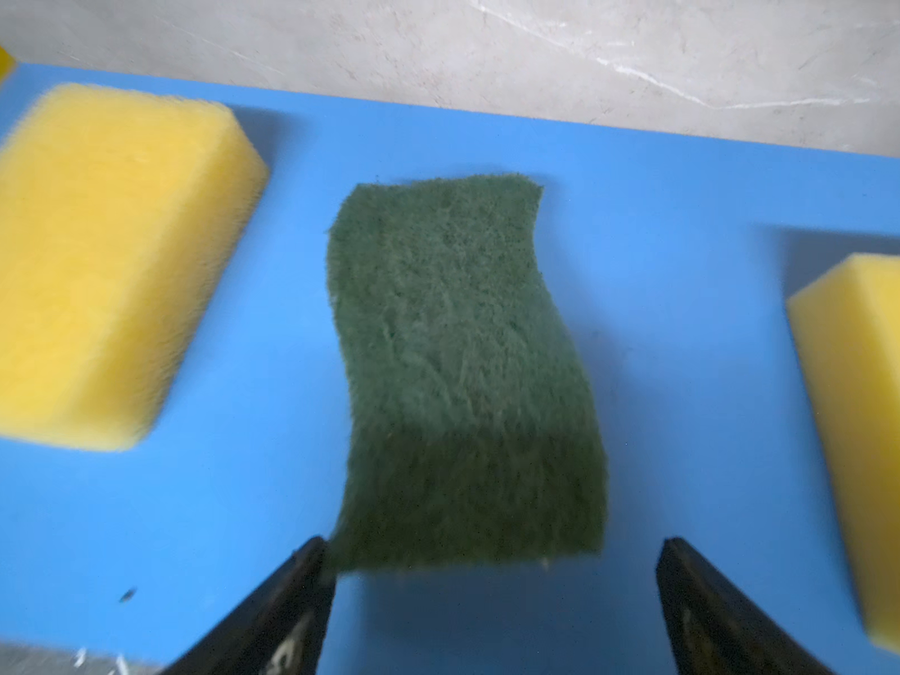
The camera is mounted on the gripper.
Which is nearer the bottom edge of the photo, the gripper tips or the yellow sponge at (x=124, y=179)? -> the gripper tips
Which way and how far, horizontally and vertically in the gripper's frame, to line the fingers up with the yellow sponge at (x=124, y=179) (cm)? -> left: 11.9, up: 7.5
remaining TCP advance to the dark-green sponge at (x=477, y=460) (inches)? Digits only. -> 0.5
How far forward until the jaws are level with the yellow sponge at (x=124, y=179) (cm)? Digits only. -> 7.1
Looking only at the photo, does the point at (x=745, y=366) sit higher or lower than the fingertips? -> higher
